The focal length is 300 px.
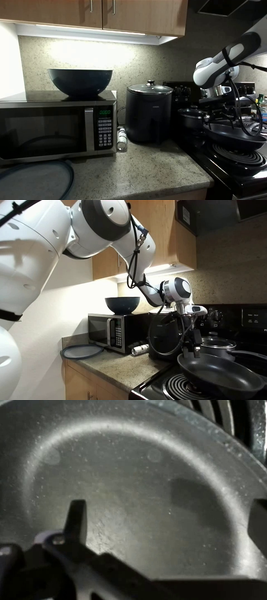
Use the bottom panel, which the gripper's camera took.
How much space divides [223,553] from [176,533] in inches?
1.51

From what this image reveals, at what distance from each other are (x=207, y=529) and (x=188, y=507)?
2.3 centimetres

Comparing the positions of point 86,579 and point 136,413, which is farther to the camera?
point 136,413

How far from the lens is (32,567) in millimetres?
109

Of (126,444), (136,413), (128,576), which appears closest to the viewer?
(128,576)

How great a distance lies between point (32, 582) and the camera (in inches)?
4.40

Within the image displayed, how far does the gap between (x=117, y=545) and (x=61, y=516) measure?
5.7cm

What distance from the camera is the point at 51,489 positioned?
0.870 ft

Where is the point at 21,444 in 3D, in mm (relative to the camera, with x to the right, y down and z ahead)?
(-89, -44, 234)

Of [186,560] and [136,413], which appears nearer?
[136,413]

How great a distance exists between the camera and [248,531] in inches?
6.69

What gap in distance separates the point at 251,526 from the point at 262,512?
0.015 meters

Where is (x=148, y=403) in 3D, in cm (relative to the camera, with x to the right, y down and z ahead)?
(0.8, -5.2, 16.1)

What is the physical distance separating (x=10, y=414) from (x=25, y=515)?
107 millimetres

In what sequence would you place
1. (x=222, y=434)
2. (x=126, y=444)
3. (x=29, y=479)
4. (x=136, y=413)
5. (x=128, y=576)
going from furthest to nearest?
(x=29, y=479)
(x=126, y=444)
(x=136, y=413)
(x=222, y=434)
(x=128, y=576)

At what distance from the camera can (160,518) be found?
24.8 centimetres

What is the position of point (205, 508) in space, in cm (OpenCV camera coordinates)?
(5.4, 0.6, 23.5)

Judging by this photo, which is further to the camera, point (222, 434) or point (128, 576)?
point (222, 434)

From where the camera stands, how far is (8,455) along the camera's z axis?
238 mm

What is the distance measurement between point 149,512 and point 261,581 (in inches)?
6.00

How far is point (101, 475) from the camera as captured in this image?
0.820 feet

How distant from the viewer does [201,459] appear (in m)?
0.220

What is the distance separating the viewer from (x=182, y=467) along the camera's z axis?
229mm
